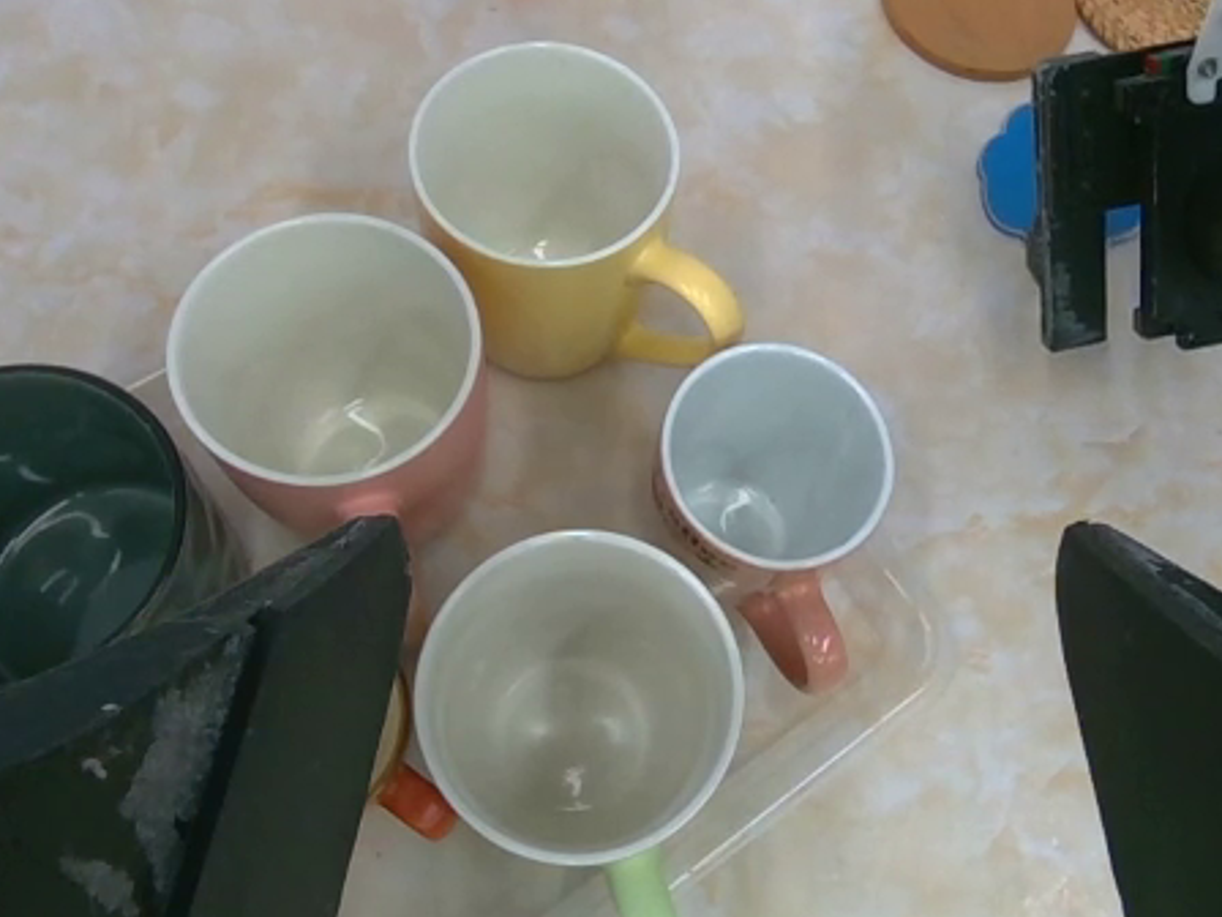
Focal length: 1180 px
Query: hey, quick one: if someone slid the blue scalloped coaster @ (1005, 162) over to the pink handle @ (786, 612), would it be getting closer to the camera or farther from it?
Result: closer
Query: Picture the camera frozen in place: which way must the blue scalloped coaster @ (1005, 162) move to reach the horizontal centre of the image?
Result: left
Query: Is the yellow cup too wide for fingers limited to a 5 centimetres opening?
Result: yes
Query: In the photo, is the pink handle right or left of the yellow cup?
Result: right
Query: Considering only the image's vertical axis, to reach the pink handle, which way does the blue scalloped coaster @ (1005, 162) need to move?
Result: down
